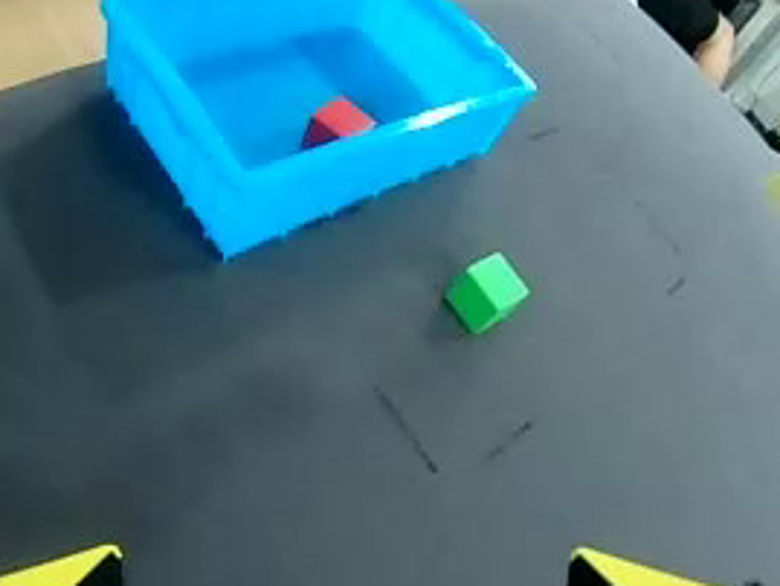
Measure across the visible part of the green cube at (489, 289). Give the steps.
True span ≈ 4.3 cm
Opposite edges: (456, 316), (515, 269)
Span in pixels = √((515 - 456)² + (316 - 269)²) = 75 px
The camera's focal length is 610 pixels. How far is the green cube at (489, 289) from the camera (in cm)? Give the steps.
Distance from the camera = focal length · true span / span in pixels = 610 · 4.3 / 75 = 35.0 cm
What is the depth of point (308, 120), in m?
0.379
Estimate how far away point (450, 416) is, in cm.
31.4
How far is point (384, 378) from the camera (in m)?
0.313
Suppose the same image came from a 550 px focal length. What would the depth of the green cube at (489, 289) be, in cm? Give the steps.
Distance from the camera = focal length · true span / span in pixels = 550 · 4.3 / 75 = 31.5 cm
